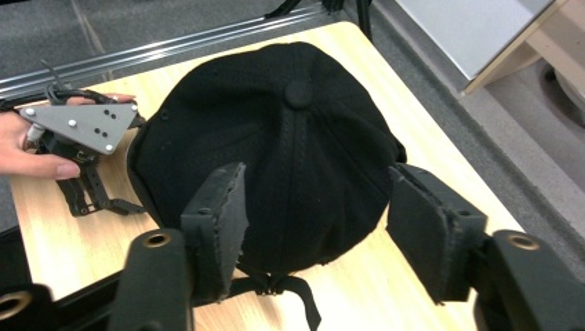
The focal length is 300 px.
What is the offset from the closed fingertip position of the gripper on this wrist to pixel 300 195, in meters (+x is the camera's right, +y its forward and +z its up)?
(-0.004, 0.049, -0.010)

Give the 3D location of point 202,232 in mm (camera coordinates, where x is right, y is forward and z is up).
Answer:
(-21, 71, -16)

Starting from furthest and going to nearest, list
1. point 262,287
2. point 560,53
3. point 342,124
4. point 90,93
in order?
point 560,53 > point 90,93 > point 262,287 > point 342,124

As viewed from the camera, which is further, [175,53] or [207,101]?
[175,53]

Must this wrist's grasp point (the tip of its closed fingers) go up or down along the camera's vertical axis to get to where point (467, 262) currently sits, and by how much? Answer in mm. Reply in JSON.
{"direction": "down", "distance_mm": 17}

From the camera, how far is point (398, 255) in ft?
1.32

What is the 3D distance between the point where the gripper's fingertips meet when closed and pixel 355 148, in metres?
0.08

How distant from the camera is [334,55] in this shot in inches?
21.40

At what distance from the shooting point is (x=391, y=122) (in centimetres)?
49.9

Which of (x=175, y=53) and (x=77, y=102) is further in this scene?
(x=175, y=53)

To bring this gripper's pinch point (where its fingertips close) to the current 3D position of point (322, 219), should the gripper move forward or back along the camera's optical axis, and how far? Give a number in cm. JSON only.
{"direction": "forward", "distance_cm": 5.9}

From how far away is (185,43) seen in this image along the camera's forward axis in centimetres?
129.7

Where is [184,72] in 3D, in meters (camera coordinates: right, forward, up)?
(-0.171, 0.473, 0.147)

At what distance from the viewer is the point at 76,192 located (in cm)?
29.7

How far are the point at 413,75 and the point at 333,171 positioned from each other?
142.3cm

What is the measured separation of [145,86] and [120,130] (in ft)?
0.62

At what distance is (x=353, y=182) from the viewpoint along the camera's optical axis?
0.19 m

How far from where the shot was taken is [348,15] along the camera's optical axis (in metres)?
1.50

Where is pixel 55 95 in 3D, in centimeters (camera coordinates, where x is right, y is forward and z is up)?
(-22.3, 28.1, 6.5)

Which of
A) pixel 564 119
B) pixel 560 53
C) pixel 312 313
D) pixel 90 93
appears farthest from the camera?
pixel 564 119

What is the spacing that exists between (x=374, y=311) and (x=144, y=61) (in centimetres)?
127.9

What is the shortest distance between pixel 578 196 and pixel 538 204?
21.2cm

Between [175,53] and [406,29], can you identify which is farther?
[406,29]

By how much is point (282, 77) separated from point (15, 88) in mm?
1384

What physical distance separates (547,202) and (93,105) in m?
1.57

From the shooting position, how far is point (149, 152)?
20.5 cm

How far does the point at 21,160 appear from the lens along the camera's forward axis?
0.900 feet
